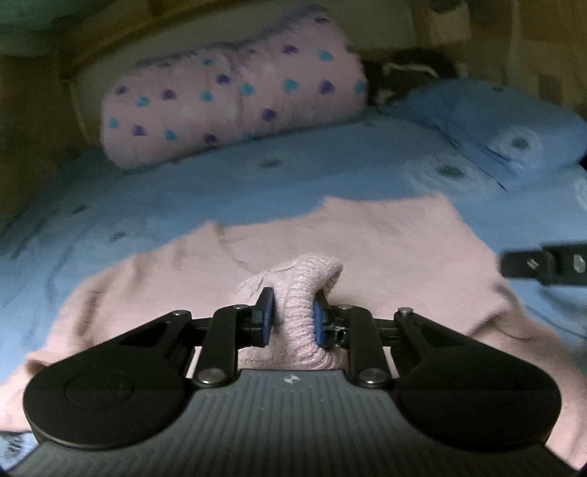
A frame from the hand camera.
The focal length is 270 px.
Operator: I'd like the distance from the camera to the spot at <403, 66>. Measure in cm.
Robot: Measured from the camera, the spot at <403, 66> is 97.3 centimetres away.
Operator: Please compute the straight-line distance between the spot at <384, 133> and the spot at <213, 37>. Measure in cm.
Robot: Straight-line distance, the spot at <384, 133> to the spot at <213, 37>: 99.5 centimetres.
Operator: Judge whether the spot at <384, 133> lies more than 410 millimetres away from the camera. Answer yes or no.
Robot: Yes.
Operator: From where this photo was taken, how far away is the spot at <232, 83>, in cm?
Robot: The distance from the camera to the spot at <232, 83> is 69.6 centimetres.
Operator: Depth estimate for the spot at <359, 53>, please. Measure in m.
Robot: From the lens, the spot at <359, 53> is about 1.134 metres away.
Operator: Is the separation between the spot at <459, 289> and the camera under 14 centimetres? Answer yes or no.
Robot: No.
